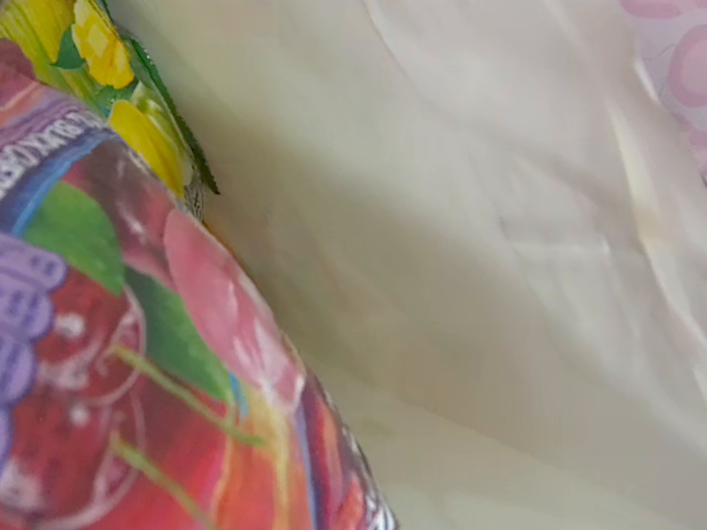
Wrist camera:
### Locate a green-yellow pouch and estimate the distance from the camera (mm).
(x=97, y=47), 178 mm

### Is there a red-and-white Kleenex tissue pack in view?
Nope

